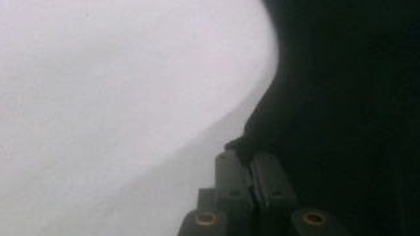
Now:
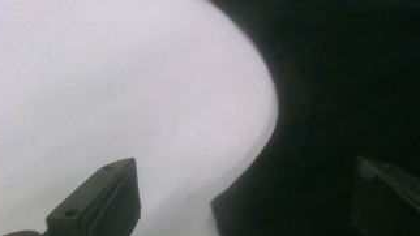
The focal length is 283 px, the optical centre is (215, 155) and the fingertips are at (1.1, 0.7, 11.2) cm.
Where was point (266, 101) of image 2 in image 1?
[262, 45]
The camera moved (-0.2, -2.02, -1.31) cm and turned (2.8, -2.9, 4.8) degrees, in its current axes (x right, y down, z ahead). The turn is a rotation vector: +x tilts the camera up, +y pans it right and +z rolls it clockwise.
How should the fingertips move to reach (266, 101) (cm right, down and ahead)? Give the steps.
Match in image 1: (262, 45)
Lens distortion: small
With the camera's turn undone = (262, 45) rotated by (-2.8, 2.9, -4.8) degrees = (267, 56)
Shift in y = 56 - 101 = -45 px
Pixels from centre = 56 - 155 = -99 px
Depth = (focal length * move down - pixels from centre * move ahead) / shift = (283 * (-2.02) - (-99) * (-1.31)) / (-45) = (-571.66 - 129.69) / (-45) = -701.35 / (-45) = 15.6 cm
Right of the camera = (x - centre x) * depth / focal length = (266 - 215) * 15.6 / 283 = 2.8 cm
Down from the camera = (y - centre y) * depth / focal length = (101 - 155) * 15.6 / 283 = -3.0 cm
Offset = (right, down, depth) - fingertips = (2.8, -3.0, 15.6) - (1.1, 0.7, 11.2) = (1.7, -3.7, 4.4) cm
Is that point where the fingertips would close? no
